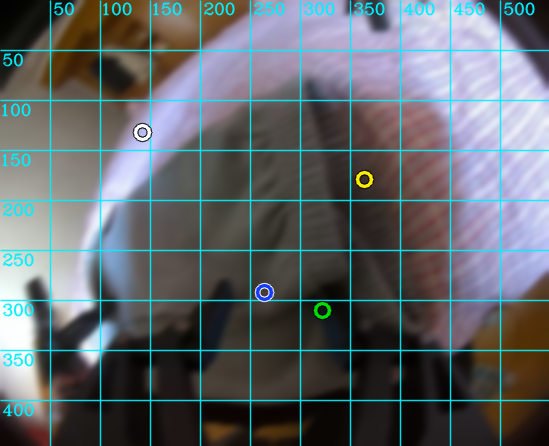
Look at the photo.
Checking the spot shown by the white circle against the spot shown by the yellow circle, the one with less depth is the spot shown by the yellow circle.
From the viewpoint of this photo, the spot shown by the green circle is 8.3 cm away.
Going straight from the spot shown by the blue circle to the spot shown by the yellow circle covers 7.1 cm.
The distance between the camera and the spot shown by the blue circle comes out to 9.8 cm.
